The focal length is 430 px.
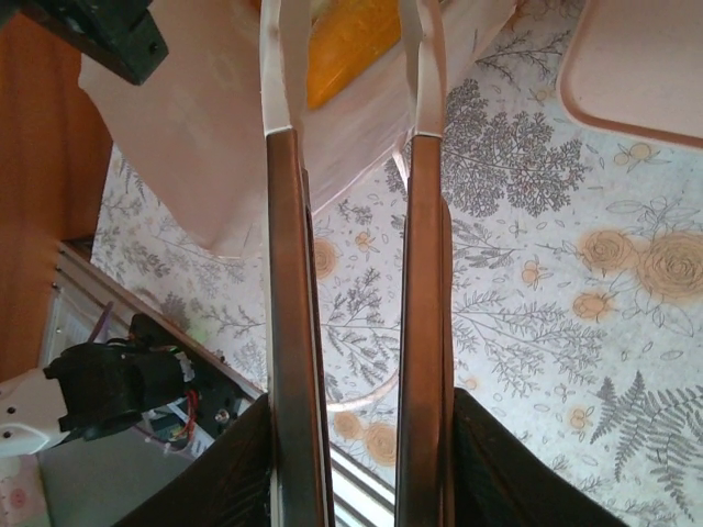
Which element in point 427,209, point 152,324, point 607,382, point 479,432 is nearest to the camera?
point 479,432

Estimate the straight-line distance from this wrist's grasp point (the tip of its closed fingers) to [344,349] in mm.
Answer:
309

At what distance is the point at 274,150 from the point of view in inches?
3.68

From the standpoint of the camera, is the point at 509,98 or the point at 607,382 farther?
the point at 509,98

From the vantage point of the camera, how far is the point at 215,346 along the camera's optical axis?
0.49 meters

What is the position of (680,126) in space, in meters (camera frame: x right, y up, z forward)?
(0.204, 0.088, 0.264)

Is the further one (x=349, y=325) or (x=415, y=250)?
(x=349, y=325)

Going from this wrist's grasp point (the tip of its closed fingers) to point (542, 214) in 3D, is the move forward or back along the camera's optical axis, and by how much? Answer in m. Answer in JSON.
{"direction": "forward", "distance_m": 0.214}

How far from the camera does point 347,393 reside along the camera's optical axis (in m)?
0.40

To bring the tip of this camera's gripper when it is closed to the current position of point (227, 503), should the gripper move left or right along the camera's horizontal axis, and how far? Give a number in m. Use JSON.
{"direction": "left", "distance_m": 0.019}

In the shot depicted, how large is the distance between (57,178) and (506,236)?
0.63m

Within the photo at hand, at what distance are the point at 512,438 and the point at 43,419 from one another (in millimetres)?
416

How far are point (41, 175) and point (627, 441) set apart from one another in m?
0.74

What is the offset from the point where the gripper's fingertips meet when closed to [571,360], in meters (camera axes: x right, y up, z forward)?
(0.154, -0.034, 0.207)

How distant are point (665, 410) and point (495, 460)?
0.944 feet

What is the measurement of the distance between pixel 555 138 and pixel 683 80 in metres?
0.08

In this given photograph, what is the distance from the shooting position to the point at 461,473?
79 millimetres

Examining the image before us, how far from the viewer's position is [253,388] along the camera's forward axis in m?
0.46

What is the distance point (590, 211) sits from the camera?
0.29 meters

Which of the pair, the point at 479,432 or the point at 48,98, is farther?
the point at 48,98

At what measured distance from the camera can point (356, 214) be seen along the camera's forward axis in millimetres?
390

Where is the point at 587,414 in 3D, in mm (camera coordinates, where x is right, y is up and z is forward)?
(165, -104, 299)

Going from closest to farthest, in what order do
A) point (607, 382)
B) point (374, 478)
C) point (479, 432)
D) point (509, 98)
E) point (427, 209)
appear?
1. point (479, 432)
2. point (427, 209)
3. point (607, 382)
4. point (509, 98)
5. point (374, 478)

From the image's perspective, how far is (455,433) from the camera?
0.261 feet

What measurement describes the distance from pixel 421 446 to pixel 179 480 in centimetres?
4.2

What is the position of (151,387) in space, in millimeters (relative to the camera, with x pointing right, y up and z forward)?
(-214, -127, 451)

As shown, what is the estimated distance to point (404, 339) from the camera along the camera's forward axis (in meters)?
0.08
